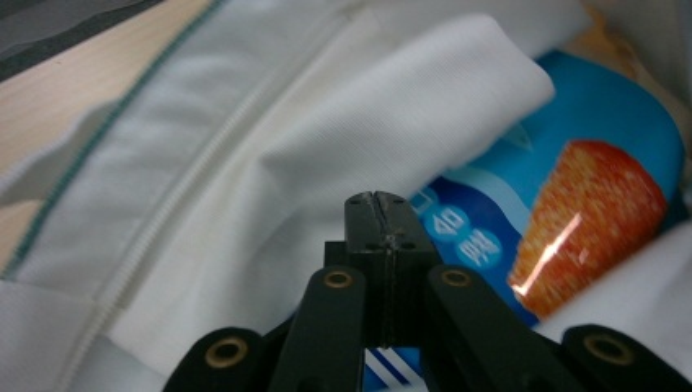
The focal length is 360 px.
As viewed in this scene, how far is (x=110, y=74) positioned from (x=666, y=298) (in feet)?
1.173

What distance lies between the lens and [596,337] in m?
0.058

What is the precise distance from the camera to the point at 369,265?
79mm

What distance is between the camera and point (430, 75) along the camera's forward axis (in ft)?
0.460

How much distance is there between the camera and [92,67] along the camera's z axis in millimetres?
276

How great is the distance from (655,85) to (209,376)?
0.217 metres

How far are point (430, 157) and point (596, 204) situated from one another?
69mm

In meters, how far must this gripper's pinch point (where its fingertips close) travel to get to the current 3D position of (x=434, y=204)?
0.040

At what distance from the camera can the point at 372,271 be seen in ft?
0.260

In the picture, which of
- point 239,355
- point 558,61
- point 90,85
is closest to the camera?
point 239,355

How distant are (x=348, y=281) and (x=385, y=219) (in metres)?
0.028

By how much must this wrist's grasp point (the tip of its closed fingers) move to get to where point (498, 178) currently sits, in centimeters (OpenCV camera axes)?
(5.2, -1.5, 3.0)

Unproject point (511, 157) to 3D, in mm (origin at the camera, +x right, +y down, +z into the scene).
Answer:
(68, -16, 146)

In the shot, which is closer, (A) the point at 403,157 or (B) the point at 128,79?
(A) the point at 403,157

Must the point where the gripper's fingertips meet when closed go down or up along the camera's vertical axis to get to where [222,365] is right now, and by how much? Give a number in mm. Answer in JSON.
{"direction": "down", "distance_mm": 18}

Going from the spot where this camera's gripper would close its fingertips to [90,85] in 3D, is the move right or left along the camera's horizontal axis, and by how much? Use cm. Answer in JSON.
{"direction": "left", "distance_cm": 20.4}

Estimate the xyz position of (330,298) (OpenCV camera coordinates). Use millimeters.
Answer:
(-3, 19, 66)

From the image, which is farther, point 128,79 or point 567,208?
point 128,79

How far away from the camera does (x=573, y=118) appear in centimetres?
14.9

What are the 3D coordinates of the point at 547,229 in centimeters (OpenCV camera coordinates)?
(7.8, 1.3, 13.7)

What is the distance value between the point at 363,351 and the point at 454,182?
0.100 meters

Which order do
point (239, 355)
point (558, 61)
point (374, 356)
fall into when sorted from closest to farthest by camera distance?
point (239, 355)
point (374, 356)
point (558, 61)

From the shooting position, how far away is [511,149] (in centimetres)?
14.7

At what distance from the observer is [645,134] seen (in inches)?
5.75

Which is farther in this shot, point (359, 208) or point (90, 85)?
point (90, 85)

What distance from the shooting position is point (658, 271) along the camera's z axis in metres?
0.132

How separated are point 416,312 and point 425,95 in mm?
91
